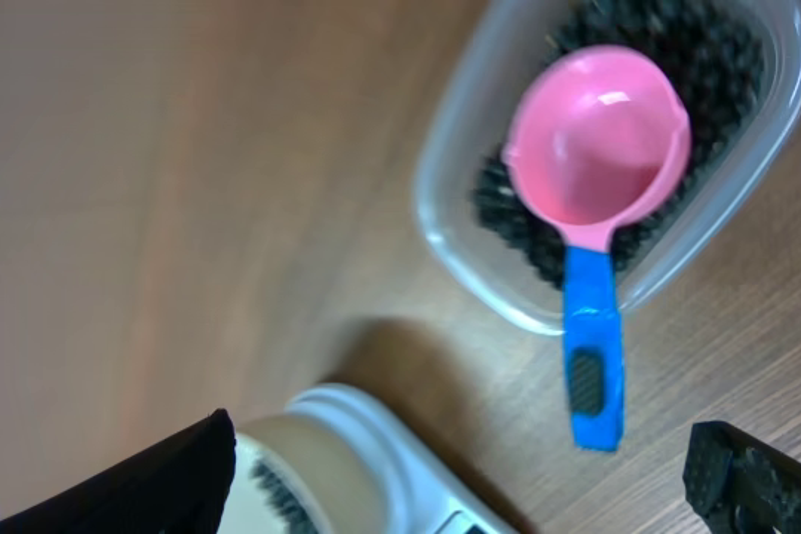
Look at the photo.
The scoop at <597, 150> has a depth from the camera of 8.9 in.
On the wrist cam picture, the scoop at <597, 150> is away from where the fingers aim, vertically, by 1.0 in up.
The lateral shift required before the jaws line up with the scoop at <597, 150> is 2.4 in to the right.
